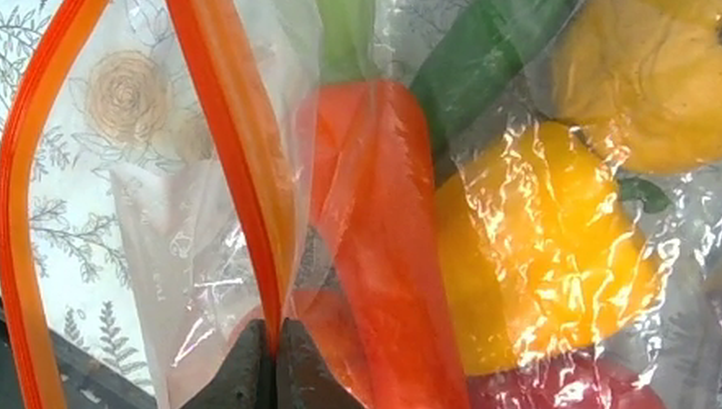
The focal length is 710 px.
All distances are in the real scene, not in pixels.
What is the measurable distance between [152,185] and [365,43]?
0.115 m

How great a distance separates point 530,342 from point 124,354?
0.610ft

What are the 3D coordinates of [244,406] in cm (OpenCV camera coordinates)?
(-1.6, 2.7, 9.3)

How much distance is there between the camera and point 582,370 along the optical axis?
0.723 feet

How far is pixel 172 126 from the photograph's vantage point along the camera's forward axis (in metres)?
0.296

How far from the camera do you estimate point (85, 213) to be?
1.001 feet

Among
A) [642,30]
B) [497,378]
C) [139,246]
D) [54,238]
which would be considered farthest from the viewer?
[54,238]

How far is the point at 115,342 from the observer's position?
1.021 feet

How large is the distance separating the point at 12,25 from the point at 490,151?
0.215 meters

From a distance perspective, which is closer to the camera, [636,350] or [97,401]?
[636,350]

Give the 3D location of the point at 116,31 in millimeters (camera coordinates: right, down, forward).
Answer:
(-104, -73, 293)

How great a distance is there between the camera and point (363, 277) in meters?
0.202

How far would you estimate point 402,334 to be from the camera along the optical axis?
0.653 ft

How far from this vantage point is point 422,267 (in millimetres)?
205

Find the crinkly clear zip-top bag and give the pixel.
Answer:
[218, 215]

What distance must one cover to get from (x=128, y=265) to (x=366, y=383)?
0.148 m

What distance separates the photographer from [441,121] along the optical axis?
0.229m

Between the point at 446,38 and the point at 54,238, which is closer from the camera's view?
the point at 446,38
